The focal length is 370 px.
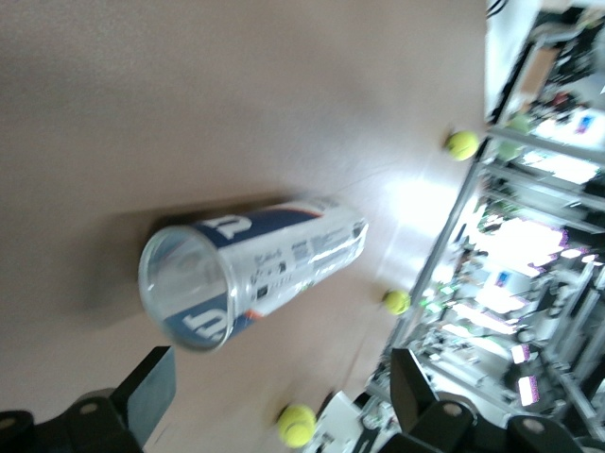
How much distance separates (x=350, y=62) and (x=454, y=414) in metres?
0.320

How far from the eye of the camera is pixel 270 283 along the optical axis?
233mm

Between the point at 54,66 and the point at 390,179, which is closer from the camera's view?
the point at 54,66

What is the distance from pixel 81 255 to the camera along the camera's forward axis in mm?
189

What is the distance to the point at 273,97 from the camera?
10.57 inches

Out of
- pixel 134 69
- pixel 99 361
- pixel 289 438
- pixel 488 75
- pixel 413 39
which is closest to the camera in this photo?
pixel 134 69

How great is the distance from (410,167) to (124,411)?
2.180 ft

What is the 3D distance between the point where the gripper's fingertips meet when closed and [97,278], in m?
0.118

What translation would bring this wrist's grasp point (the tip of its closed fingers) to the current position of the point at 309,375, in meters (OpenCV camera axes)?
(0.018, 0.208, 0.518)

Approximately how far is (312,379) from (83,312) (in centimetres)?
58.7

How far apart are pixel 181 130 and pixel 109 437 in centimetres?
16.5

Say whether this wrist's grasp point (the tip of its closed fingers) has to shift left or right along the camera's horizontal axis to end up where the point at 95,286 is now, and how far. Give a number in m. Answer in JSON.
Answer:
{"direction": "left", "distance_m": 0.108}

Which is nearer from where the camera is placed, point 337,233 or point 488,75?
point 337,233

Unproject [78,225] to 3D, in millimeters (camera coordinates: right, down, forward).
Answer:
(-113, -3, 181)

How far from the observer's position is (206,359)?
1.114 ft

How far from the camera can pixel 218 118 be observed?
0.231 meters

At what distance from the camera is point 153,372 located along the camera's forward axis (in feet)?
0.425

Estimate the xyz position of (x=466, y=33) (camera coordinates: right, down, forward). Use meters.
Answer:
(0.290, -0.355, 0.653)

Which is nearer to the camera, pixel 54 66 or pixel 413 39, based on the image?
pixel 54 66

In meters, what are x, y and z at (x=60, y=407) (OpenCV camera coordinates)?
(-0.146, 0.105, 0.216)

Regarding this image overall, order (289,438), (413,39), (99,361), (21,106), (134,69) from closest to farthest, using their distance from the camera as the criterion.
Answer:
1. (21,106)
2. (134,69)
3. (99,361)
4. (413,39)
5. (289,438)

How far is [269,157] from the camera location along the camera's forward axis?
29.5cm

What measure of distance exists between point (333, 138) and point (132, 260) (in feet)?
0.770

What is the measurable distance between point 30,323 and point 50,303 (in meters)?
0.012

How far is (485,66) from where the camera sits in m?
0.959

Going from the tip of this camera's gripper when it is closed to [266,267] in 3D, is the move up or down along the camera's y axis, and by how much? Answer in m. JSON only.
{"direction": "up", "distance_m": 0.039}

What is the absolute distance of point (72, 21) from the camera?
0.144 metres
